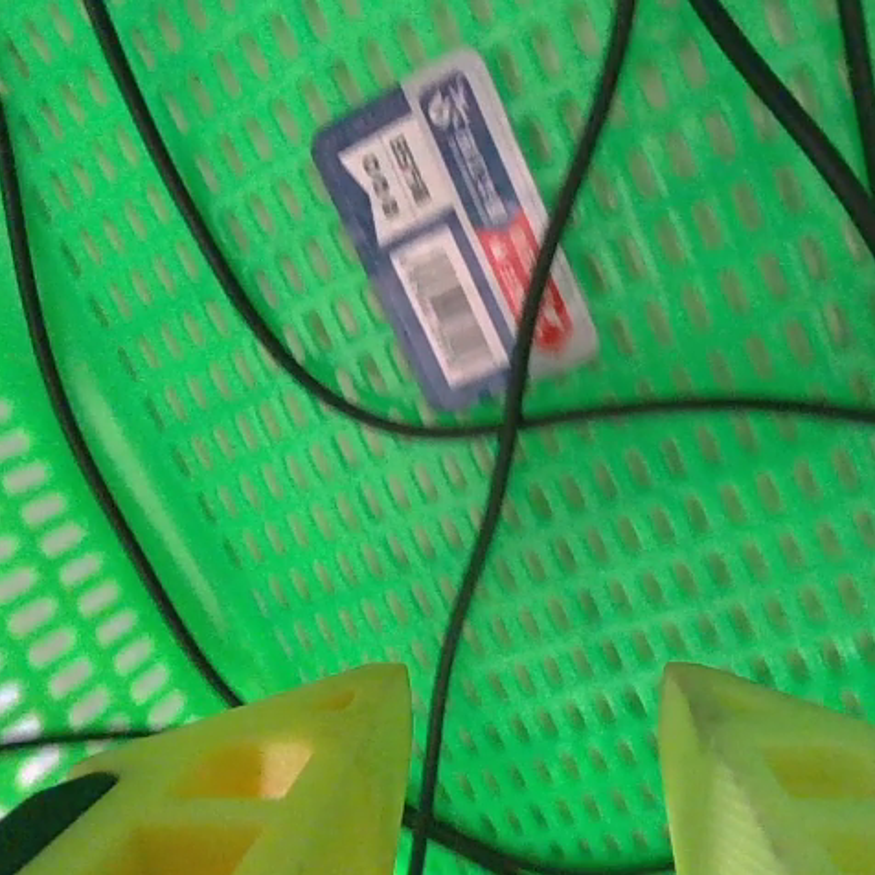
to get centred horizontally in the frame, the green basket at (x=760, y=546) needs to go left.
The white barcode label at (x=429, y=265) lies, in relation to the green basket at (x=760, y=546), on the left side of it in the image.
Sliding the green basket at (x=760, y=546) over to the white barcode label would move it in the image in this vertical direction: up.
